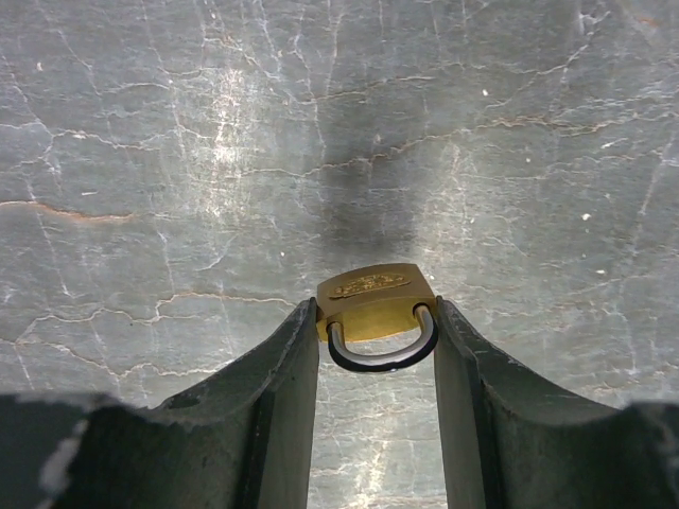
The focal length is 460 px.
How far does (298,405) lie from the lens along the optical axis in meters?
0.097

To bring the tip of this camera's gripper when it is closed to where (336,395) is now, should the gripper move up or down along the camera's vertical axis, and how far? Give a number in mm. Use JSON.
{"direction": "down", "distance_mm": 42}

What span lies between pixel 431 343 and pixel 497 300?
67 mm

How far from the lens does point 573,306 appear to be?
0.184 metres

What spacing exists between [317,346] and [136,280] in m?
0.089

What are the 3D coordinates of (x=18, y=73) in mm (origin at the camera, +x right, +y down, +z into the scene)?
(-100, -57, 153)

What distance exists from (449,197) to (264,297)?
0.080 metres

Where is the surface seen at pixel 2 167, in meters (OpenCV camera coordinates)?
(-0.112, -0.029, 0.165)

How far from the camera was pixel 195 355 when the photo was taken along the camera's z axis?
193 millimetres

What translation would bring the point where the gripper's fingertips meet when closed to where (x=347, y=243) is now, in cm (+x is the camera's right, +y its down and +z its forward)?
(-1.0, -2.3, 2.5)

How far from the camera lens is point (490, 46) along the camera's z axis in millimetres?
147

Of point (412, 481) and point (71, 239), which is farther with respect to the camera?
point (412, 481)

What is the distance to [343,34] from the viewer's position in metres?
0.147

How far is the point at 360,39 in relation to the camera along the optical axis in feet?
0.483

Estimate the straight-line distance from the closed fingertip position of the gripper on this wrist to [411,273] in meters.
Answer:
0.017

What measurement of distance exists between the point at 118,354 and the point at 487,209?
0.157m

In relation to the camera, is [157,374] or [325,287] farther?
[157,374]

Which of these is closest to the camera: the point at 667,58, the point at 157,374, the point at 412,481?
the point at 667,58

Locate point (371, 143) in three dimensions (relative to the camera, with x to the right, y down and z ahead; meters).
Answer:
(0.011, -0.039, 0.160)

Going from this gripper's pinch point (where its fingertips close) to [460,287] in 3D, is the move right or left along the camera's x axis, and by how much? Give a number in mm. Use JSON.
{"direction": "right", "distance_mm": 36}

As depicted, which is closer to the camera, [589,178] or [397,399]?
[589,178]

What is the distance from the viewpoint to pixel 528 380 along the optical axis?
8.2cm

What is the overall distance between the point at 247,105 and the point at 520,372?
11.9cm

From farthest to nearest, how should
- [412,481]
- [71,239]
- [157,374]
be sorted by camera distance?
[412,481] → [157,374] → [71,239]

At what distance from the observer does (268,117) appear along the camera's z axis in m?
0.157

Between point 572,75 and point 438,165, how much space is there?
54 mm

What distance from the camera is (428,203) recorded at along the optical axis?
0.550 feet
